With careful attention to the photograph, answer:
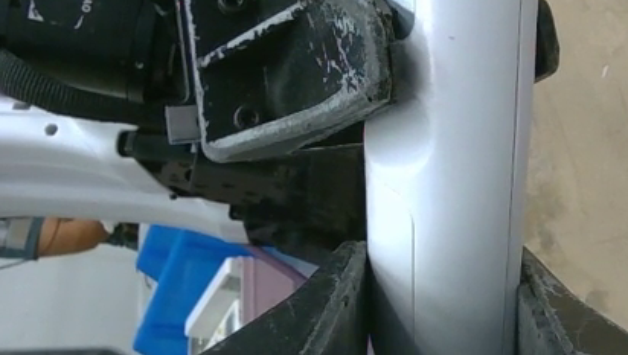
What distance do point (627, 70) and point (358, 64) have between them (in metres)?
0.291

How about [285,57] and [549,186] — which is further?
[549,186]

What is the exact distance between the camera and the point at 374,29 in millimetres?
102

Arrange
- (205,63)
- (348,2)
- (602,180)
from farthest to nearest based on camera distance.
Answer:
(602,180), (205,63), (348,2)

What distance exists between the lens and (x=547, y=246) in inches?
14.80

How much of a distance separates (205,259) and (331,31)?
2.318 feet

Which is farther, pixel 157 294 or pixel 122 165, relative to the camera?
pixel 157 294

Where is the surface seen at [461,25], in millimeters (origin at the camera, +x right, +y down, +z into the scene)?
(22, -23, 98)

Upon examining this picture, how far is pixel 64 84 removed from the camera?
266mm

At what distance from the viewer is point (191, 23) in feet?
0.561

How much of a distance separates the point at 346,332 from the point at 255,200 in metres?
0.305

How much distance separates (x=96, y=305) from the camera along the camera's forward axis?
200.8 cm

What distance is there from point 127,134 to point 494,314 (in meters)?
0.256

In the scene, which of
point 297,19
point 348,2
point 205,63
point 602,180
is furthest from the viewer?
point 602,180

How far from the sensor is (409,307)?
0.120 m

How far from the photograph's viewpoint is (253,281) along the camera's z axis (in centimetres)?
71.9

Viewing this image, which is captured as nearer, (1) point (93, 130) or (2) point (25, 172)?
(1) point (93, 130)

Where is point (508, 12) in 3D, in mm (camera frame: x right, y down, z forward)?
(30, -25, 97)

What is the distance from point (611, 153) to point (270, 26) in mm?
261

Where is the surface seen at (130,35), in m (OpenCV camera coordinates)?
(-0.064, -0.052, 0.253)

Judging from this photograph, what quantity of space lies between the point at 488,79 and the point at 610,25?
12.17 inches

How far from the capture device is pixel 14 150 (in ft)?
1.178

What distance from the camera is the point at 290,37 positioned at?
0.467 ft
